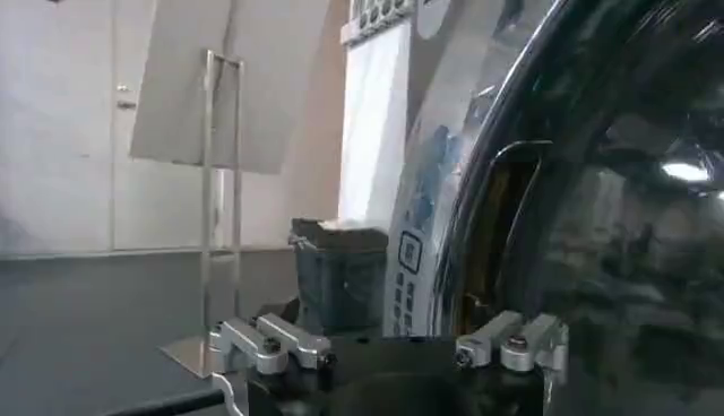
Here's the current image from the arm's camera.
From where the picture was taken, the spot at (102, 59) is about 275.0 cm away.
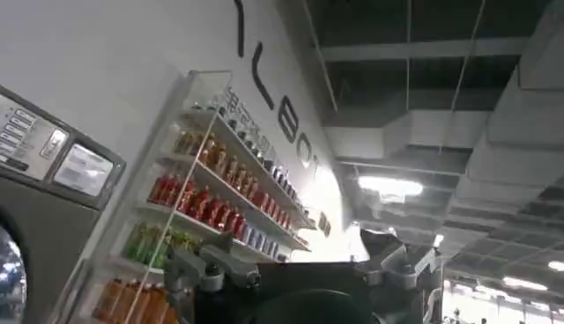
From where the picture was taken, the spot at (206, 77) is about 213.9 cm away.
